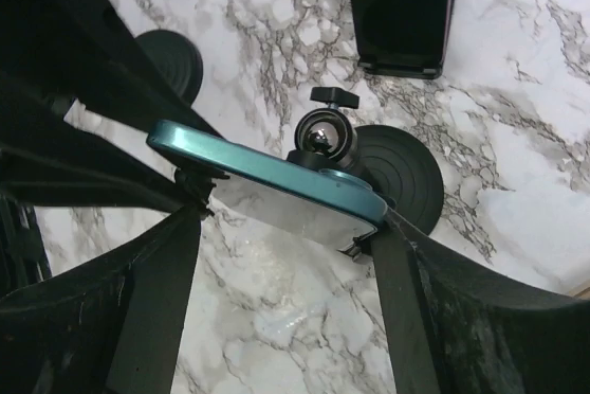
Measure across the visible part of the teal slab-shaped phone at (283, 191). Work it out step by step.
Actual span ≈ 7.7 cm
Edge pixels: (150, 146), (381, 225)
Apparent span = √((381 - 150)² + (225 - 146)²) = 244 px
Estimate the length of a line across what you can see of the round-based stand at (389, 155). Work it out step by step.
Actual span ≈ 9.2 cm
Edge pixels: (361, 126), (441, 211)
Apparent span = √((441 - 361)² + (211 - 126)²) = 117 px
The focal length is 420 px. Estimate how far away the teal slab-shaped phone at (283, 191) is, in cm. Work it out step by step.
Distance = focal length × actual span / apparent span = 420 × 7.7 / 244 = 13.3 cm
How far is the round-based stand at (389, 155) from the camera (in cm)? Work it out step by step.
Distance = focal length × actual span / apparent span = 420 × 9.2 / 117 = 33.0 cm
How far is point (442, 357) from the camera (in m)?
0.073
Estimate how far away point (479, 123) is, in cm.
33.8
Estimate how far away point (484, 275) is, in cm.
8.2
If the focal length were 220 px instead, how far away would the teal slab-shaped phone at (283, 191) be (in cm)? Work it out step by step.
Distance = focal length × actual span / apparent span = 220 × 7.7 / 244 = 6.9 cm
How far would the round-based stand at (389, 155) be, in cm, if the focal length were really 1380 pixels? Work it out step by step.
Distance = focal length × actual span / apparent span = 1380 × 9.2 / 117 = 108.5 cm
